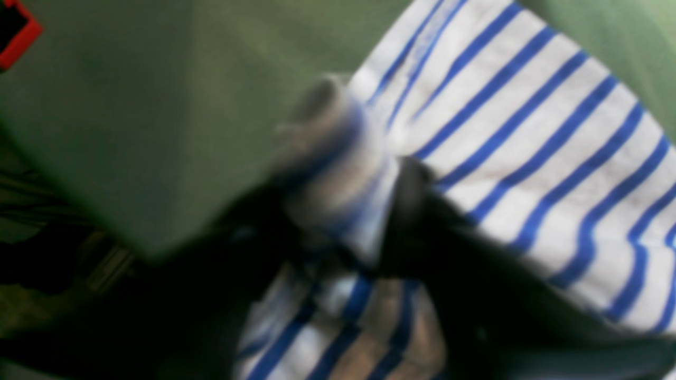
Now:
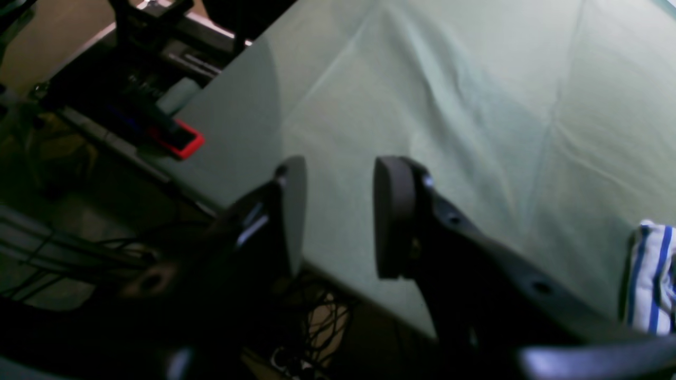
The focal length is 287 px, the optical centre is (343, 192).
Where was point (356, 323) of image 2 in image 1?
hidden
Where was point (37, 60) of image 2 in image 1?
out of view
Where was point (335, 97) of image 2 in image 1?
out of view
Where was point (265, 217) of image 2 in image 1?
on the gripper
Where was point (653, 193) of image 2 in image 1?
out of view
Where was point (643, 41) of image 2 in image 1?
out of view
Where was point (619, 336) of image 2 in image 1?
on the gripper
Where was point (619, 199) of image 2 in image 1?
out of view
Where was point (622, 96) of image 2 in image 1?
out of view
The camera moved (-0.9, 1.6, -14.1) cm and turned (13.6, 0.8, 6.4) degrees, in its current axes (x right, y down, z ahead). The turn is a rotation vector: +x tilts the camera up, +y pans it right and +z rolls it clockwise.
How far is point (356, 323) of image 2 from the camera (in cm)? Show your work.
Same point in image 1: hidden, so can't triangulate
Estimated depth ~ 86.9 cm
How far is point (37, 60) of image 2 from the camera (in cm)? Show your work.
Same point in image 1: out of view, so can't triangulate
Estimated depth ~ 116.0 cm
